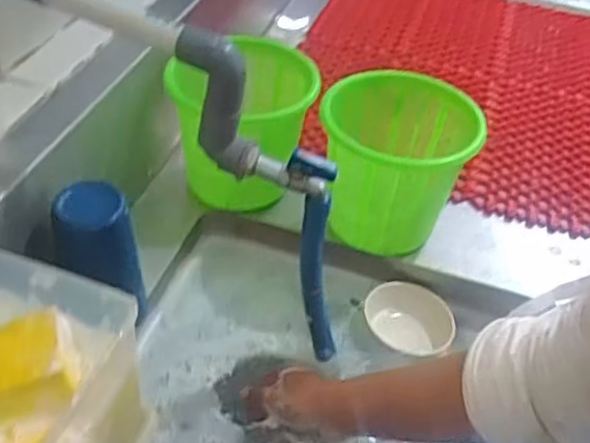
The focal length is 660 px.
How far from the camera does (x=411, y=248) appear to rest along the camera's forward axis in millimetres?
724

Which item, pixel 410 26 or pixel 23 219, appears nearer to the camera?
pixel 23 219

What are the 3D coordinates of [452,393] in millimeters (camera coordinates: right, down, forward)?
(120, 132, 510)

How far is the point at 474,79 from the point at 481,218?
1.035 ft

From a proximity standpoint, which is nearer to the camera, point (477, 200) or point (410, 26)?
point (477, 200)

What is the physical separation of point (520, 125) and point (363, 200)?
37.8 centimetres

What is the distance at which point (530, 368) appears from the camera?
443mm

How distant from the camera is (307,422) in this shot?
567 mm

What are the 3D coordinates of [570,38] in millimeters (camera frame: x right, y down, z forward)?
(478, -317, 1160)

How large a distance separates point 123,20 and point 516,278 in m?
0.483

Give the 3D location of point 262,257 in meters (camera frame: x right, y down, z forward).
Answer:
(-0.038, 0.043, 0.771)

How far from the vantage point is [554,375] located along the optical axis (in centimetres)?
42.6

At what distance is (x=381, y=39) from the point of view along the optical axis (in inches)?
42.70

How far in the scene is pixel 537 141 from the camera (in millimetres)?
912

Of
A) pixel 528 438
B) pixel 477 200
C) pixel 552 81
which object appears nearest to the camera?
pixel 528 438

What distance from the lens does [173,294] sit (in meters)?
0.719

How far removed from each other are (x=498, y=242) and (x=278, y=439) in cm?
34.8

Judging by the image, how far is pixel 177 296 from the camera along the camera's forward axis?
0.719 meters

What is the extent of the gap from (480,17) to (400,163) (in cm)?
69.3

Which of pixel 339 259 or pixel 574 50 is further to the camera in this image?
pixel 574 50

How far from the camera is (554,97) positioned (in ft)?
3.288

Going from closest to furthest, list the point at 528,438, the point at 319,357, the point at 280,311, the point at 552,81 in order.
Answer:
the point at 528,438
the point at 319,357
the point at 280,311
the point at 552,81

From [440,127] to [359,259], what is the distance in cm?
17.3
